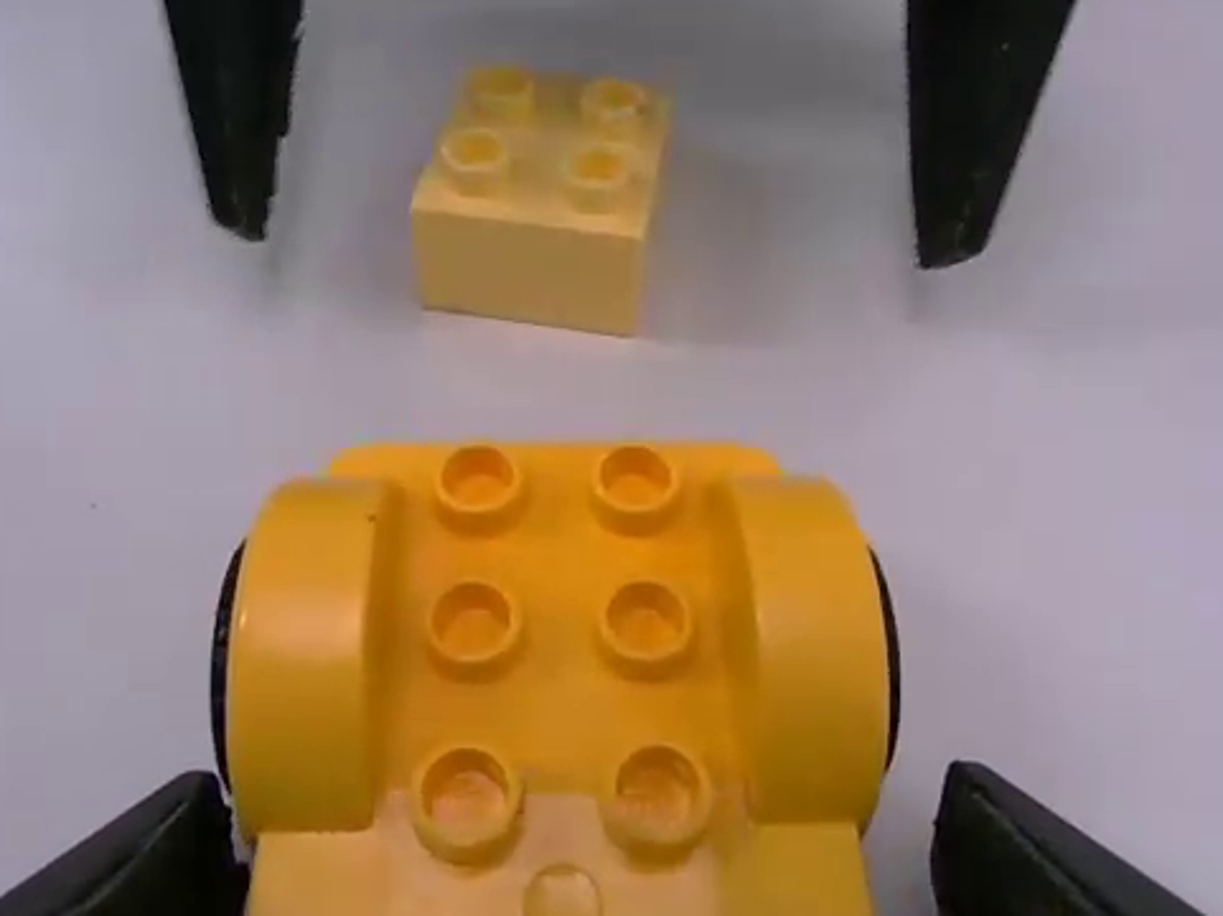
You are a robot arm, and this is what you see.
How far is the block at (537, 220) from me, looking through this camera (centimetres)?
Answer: 13.3cm
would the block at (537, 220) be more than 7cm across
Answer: nope
